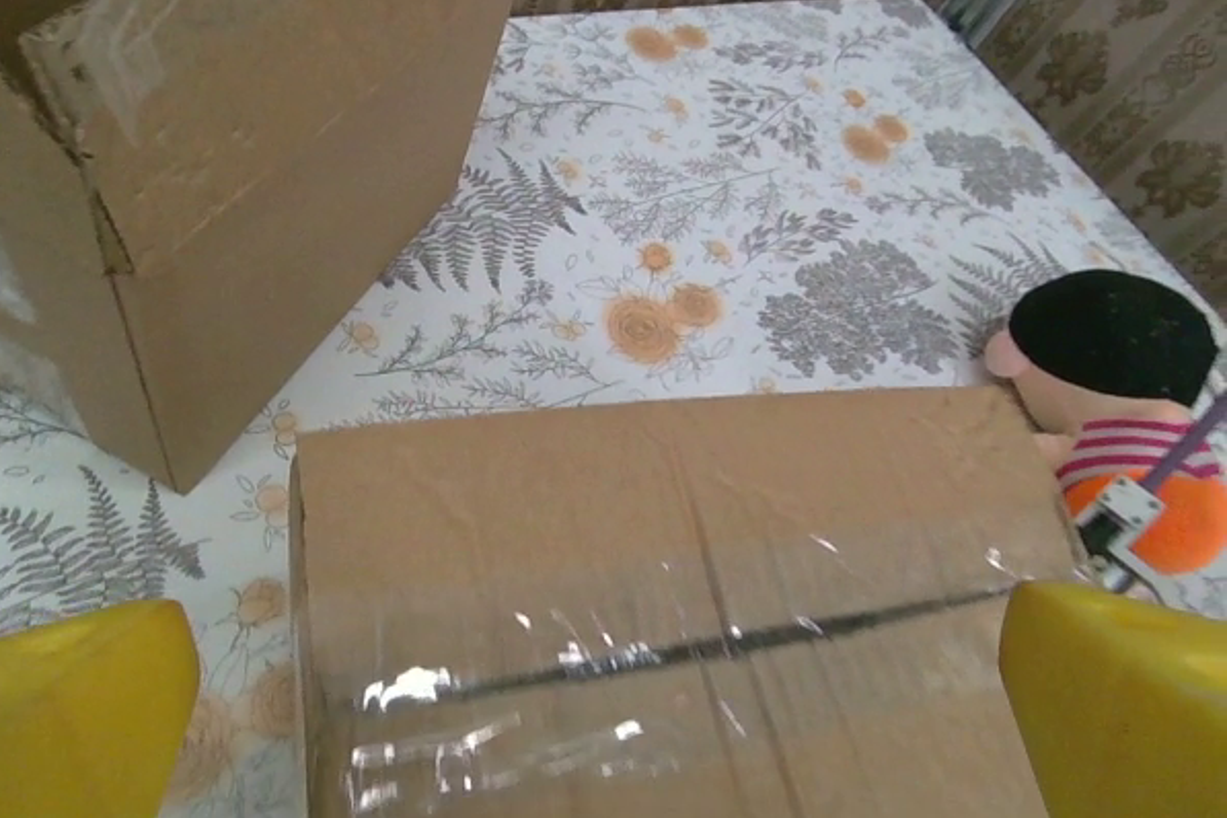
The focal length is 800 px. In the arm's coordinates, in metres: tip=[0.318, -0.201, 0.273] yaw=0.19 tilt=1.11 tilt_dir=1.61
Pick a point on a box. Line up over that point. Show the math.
Box: at (188, 48)
Where the gripper would land: (465, 759)
Gap right in the picture ≈ -0.087 m
Gap up in the picture ≈ 0.143 m
Picture right, in the arm's axes = (cos(yaw), sin(yaw)) = (cos(0.19), sin(0.19)) = (0.982, 0.189)
Picture up, in the arm's axes = (-sin(yaw), cos(yaw)) = (-0.189, 0.982)
Move = gap right × picture right + gap up × picture up = -0.087 × (0.982, 0.189) + 0.143 × (-0.189, 0.982) = (-0.112, 0.124) m
Goal = tip + move = (0.318, -0.201) + (-0.112, 0.124) = (0.206, -0.077) m
Length of the move = √((-0.112)² + 0.124²) = 0.167 m
Lined up before the move (within 0.02 m)? 0.167 ≥ 0.02, so no
